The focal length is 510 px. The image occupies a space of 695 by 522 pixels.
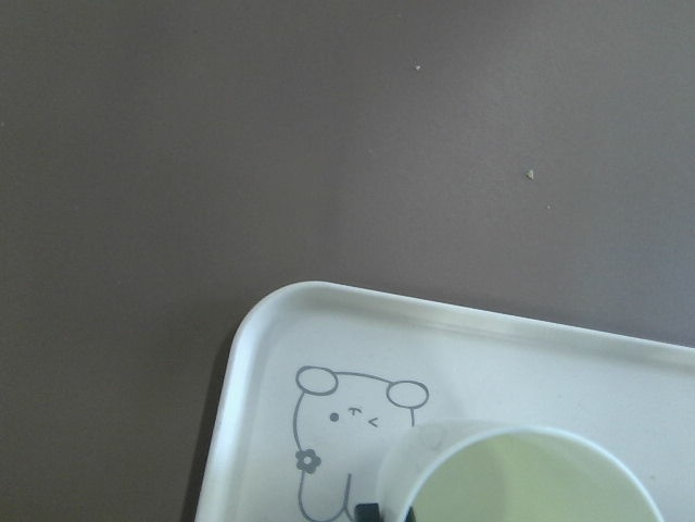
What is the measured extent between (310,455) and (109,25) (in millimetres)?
216

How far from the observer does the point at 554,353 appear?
0.243 m

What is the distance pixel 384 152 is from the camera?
0.249m

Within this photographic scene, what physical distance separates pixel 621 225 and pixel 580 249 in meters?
0.029

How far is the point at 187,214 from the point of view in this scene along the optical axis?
22.6 centimetres

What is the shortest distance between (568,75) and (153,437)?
0.275 meters

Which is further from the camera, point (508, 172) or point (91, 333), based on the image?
point (508, 172)

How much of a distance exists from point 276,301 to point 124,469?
90mm

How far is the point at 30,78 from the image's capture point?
8.86 inches

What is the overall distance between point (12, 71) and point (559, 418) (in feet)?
0.970

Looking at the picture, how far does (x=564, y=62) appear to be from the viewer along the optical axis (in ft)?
0.911

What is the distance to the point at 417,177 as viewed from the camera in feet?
0.818

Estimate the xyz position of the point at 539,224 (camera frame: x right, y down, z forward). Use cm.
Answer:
(9.7, -2.0, 25.6)

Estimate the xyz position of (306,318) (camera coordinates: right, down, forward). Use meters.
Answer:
(-0.018, 0.024, 0.225)

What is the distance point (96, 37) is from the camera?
234 millimetres

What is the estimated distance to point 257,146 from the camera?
238 millimetres

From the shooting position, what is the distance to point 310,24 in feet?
0.836

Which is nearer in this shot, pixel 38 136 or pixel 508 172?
pixel 38 136

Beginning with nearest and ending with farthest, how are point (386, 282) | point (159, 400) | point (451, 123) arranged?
point (159, 400), point (386, 282), point (451, 123)

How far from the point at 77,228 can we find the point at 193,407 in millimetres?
91

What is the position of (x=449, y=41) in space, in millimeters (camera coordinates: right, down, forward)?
(53, -117, 267)

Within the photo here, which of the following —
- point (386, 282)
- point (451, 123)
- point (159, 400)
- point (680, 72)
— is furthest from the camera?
point (680, 72)

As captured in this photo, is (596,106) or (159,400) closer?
(159,400)
